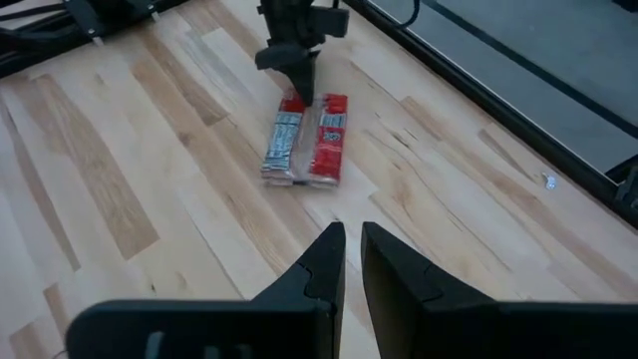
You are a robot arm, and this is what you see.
Operator: Not the pixel distance, the real one: how far is pixel (95,342) from pixel (50,182)? No need to be exact.
Robot: about 20 inches
Operator: the depth at pixel (50,182)? No need to be exact.
Robot: about 17 inches
Operator: Looking at this photo, what's the depth of pixel (222,292)? No need to be exact.
Robot: about 15 inches
Operator: Give the depth of pixel (90,220) relative to the camera. No need to be exact.
Robot: about 16 inches
Operator: If I'm looking through this camera, how far away is pixel (17,36)? No need to be exact.
Robot: about 19 inches
Operator: What is the depth value of pixel (7,78)? No need to be exact.
Robot: about 20 inches
Operator: checking depth order, pixel (95,342) or pixel (34,103) nearer the camera?
Robot: pixel (95,342)
Operator: If you stretched a string from pixel (34,103) straight to pixel (7,78), how long would it be? No need to be exact.
Robot: about 3 inches
